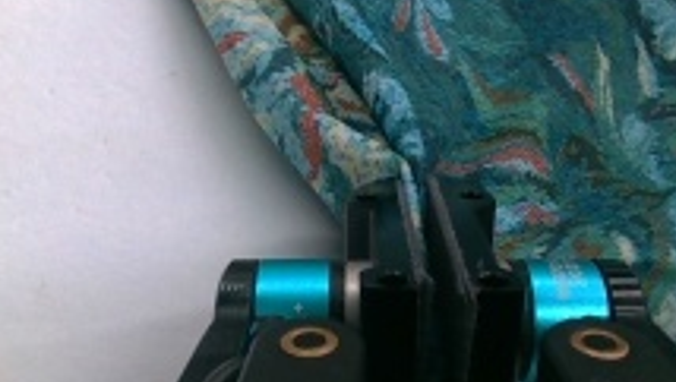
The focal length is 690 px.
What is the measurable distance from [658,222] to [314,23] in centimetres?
7.7

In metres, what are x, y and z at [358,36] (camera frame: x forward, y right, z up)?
(0.133, 0.004, 0.029)

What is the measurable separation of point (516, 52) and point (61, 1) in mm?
100

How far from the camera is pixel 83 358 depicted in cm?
10.1

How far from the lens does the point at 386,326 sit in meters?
0.08

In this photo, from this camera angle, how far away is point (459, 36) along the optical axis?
157mm

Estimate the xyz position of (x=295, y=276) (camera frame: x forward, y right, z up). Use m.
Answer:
(0.088, -0.005, -0.011)

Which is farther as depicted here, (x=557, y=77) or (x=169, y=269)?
(x=557, y=77)

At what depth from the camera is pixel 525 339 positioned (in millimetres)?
83

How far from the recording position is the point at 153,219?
0.12 meters

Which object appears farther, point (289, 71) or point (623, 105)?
point (623, 105)

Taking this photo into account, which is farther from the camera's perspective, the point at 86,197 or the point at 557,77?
the point at 557,77

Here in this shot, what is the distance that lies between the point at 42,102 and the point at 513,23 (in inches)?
4.22

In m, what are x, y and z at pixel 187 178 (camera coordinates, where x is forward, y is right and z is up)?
(0.124, -0.027, 0.002)

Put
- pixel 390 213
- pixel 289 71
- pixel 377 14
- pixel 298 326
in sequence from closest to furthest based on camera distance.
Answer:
1. pixel 298 326
2. pixel 390 213
3. pixel 289 71
4. pixel 377 14

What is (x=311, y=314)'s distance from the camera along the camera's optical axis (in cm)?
8.7

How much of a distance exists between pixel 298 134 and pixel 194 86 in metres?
0.03

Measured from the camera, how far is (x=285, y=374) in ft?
0.23

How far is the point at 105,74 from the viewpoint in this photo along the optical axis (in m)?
0.14

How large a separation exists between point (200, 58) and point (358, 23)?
0.109ft

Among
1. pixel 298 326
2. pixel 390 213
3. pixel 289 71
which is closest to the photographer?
pixel 298 326

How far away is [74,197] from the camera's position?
117 millimetres
